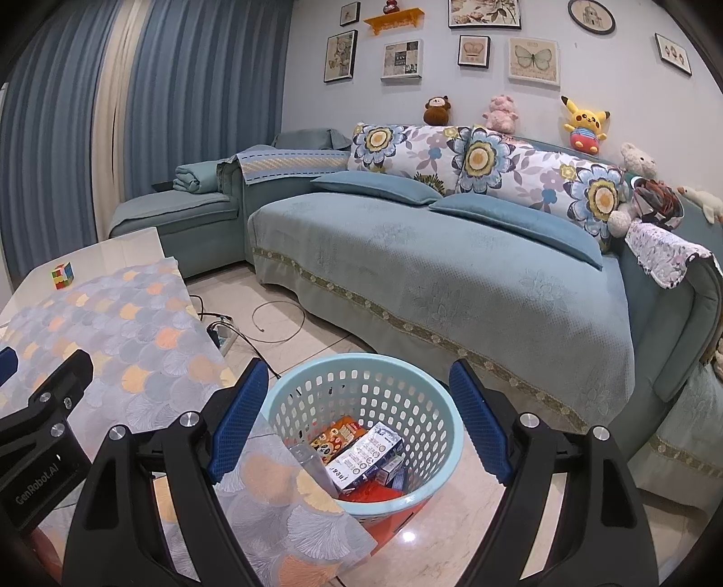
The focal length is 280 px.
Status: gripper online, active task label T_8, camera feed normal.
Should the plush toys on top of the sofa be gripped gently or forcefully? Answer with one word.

Gently

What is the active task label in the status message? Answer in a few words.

The label is T_8.

what is distance of the surface at [240, 206] to the camera

133.7 centimetres.

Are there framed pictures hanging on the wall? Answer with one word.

Yes

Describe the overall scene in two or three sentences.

This is a living room with a large blue-green sofa, floral cushions, soft toys and framed pictures on a pale wall. In front of the sofa, a plastic basket with packets and boxes sits beside a table with a patterned cover. Black gripper fingers with blue pads reach in from the bottom of the view.

